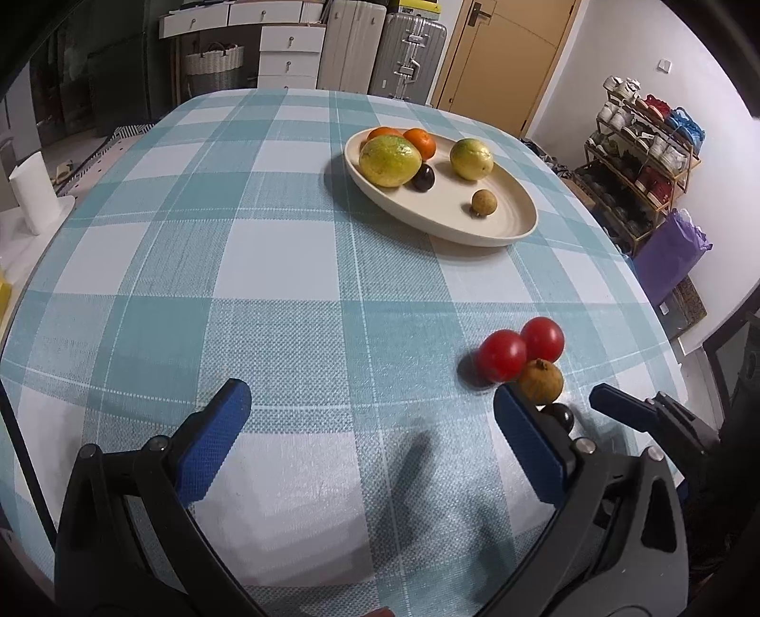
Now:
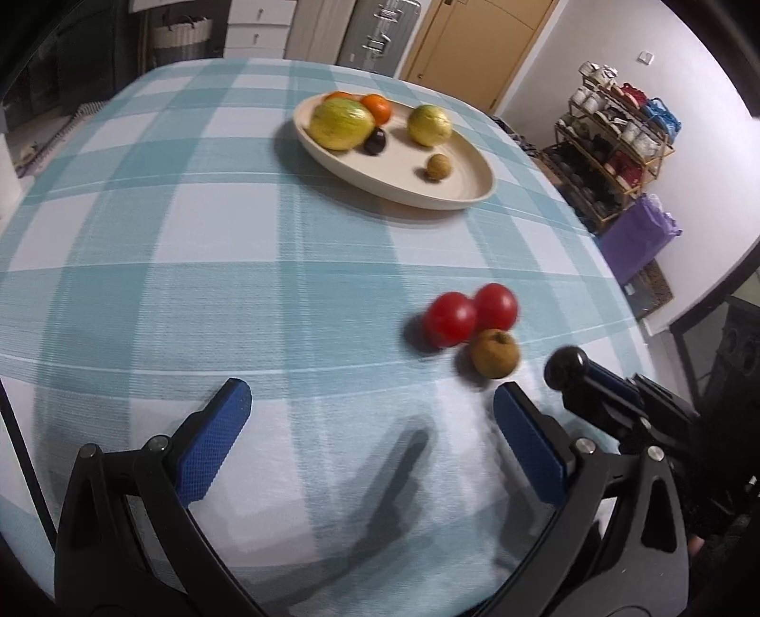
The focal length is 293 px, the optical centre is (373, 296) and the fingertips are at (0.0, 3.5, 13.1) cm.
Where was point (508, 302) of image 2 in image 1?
[555, 335]
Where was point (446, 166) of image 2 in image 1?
[491, 202]
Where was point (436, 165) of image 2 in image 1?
[481, 201]
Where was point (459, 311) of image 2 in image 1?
[511, 348]
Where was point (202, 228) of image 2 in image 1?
[260, 265]
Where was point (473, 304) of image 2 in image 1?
[523, 340]
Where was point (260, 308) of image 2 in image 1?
[324, 346]
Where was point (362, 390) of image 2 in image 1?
[421, 423]
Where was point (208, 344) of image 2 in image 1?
[273, 379]
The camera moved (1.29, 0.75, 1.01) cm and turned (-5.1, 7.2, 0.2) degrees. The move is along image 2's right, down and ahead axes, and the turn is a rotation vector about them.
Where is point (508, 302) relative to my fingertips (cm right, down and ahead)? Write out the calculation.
Same point in image 1: (555, 335)
Lens distortion: too large to triangulate
Depth ≈ 16.4 cm
Right of the camera ≈ 8.2 cm
Down from the camera ≈ 0.3 cm
Offset = (right, down, depth) - fingertips = (8.2, 0.3, 16.4) - (0.0, 3.5, 13.1) = (8.2, -3.2, 3.3) cm
Would the fingertips close on that exact spot? no
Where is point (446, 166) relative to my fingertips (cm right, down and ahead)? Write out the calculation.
Same point in image 1: (491, 202)
Lens distortion: too large to triangulate
Depth ≈ 25.2 cm
Right of the camera ≈ 6.9 cm
Down from the camera ≈ -12.4 cm
Offset = (right, down, depth) - fingertips = (6.9, -12.4, 25.2) - (0.0, 3.5, 13.1) = (6.9, -15.9, 12.1) cm
Would the fingertips close on that exact spot? no
